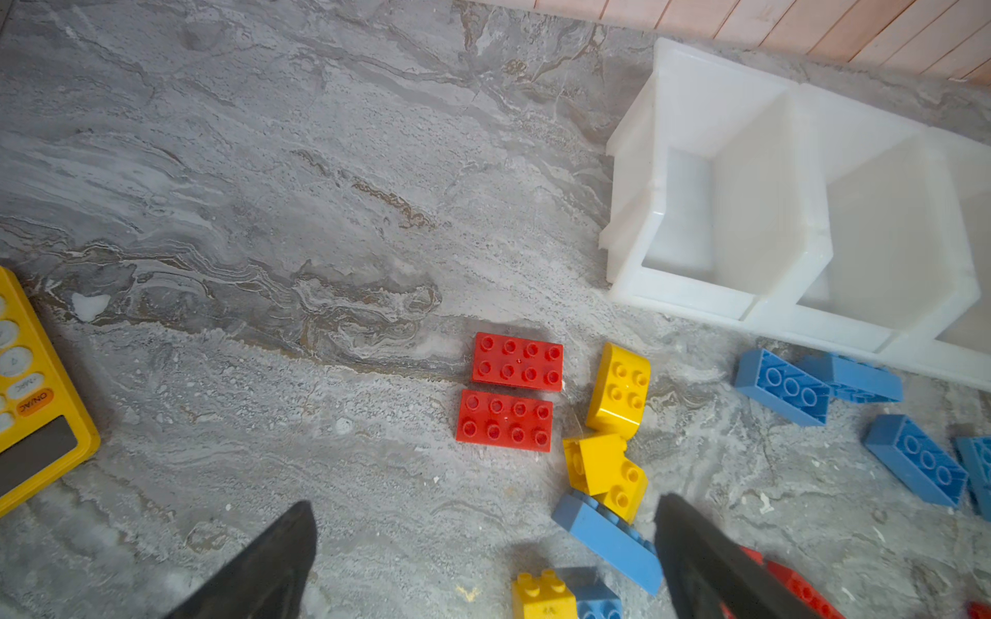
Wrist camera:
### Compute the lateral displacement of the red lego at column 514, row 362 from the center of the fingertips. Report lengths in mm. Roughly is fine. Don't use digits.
Right twenty-three millimetres.

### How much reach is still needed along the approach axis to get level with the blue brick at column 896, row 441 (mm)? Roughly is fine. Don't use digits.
One hundred thirty-nine millimetres.

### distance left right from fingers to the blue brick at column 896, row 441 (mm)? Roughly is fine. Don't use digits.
Right three hundred twenty-six millimetres.

